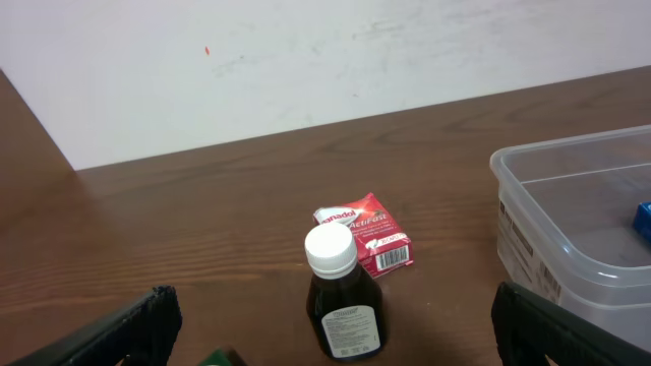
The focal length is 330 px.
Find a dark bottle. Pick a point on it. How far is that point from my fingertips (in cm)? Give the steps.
Where the fingertips would meet: at (324, 300), depth ~ 9.5 cm
Dark bottle: at (344, 298), depth ~ 20.6 cm
Forward = object depth - fingertip depth = 20.6 - 9.5 = 11.1 cm
Right of the fingertips ~ 1.1 cm
Down from the fingertips ~ 3.8 cm
Total distance = sqrt(forward**2 + right**2 + down**2) = sqrt(11.1**2 + 1.1**2 + 3.8**2) = 11.8 cm
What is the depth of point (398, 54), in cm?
54.4
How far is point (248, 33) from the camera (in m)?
0.53
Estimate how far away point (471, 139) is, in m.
0.47
